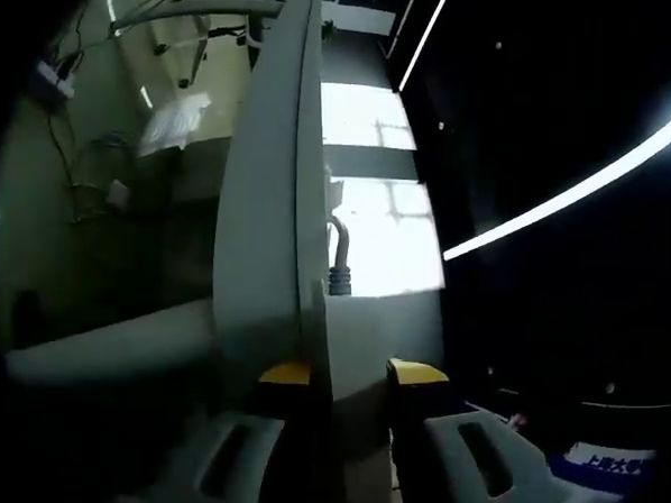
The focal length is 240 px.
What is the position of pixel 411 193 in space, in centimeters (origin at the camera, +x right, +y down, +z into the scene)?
(116.9, -90.0, 346.5)

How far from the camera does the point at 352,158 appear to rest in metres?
3.43

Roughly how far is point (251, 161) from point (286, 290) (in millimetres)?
97

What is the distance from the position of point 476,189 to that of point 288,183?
3049 millimetres

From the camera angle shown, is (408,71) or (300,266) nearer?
(300,266)

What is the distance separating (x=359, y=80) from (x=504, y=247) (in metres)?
4.21

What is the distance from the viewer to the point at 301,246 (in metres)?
0.14

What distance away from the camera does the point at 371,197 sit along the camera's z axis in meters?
3.35

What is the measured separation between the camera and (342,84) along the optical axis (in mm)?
3862

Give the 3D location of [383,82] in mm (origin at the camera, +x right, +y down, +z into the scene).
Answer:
(965, -3623, 4047)

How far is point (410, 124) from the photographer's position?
12.670 feet

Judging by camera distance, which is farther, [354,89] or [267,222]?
[354,89]

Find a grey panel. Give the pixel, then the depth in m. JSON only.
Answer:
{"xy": [272, 195], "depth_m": 0.152}

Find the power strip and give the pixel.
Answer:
(356, 341)

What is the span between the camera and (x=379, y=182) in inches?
134.94

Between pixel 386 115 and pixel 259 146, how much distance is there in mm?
4519

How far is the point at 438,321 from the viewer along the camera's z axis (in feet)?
10.06

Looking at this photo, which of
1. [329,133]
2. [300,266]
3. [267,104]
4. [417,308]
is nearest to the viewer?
[300,266]

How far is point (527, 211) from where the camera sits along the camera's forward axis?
58.79 inches
